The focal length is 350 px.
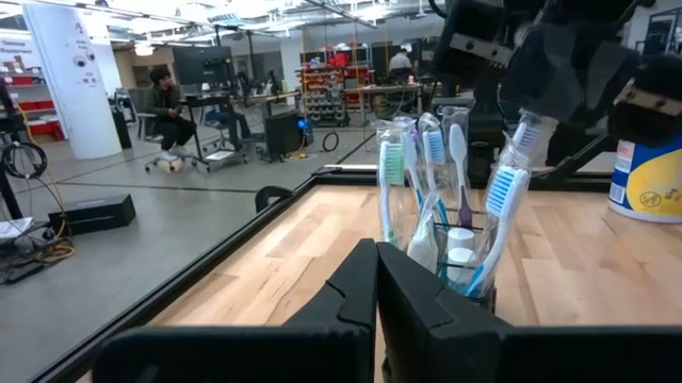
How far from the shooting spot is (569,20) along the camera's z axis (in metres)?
0.24

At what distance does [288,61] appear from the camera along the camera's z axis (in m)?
5.11

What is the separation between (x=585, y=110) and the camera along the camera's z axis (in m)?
0.22

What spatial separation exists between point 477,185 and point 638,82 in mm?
487

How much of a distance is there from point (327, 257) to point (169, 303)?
206 millimetres

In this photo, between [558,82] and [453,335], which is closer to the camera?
[453,335]

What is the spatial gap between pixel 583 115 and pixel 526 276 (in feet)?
0.85

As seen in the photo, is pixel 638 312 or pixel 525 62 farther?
pixel 638 312

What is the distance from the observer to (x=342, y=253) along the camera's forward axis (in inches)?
19.60

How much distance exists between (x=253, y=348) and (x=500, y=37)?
0.29 metres

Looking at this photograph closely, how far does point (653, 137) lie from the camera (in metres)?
0.26

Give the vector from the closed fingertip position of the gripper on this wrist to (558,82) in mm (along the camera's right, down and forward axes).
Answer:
(133, -94, 118)

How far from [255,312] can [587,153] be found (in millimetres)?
674

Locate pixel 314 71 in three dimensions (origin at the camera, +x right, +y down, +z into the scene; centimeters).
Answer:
(-41.7, -176.1, 492.4)

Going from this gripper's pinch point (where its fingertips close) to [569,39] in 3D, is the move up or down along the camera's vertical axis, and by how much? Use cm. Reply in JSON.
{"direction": "up", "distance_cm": 12.5}

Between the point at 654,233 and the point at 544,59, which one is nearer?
the point at 544,59

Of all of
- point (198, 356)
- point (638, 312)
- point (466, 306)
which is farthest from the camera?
point (638, 312)

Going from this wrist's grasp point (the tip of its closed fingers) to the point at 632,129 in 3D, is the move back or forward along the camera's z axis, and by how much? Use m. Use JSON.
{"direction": "forward", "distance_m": 0.155}

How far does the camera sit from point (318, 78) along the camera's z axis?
4.93m

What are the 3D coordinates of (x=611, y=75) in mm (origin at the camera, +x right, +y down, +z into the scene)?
(177, -80, 226)

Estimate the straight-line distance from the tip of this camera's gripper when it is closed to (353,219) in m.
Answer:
0.49

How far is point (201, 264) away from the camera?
465mm

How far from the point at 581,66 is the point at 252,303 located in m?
0.39

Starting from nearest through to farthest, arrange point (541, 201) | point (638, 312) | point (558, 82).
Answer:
point (558, 82) < point (638, 312) < point (541, 201)

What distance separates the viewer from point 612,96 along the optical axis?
0.23m

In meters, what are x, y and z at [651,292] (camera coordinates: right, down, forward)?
(0.338, 0.107, 0.375)

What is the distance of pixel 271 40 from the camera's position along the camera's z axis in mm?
5050
